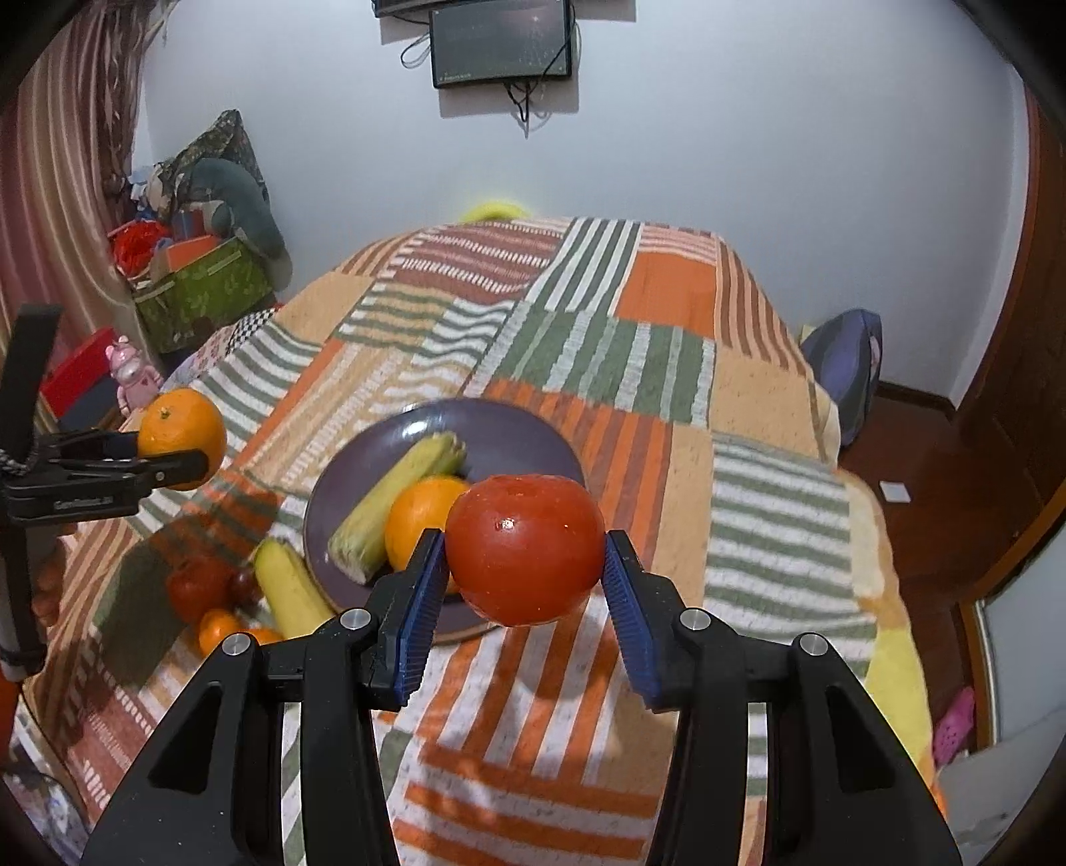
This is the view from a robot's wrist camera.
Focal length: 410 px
Does the tomato fit in 3 inches of space side to side? -> yes
checking depth order, the tomato or the patchwork striped bedspread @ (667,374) nearer the camera? -> tomato
I need to know which is nearer the camera, the purple plate or the plated orange. -> plated orange
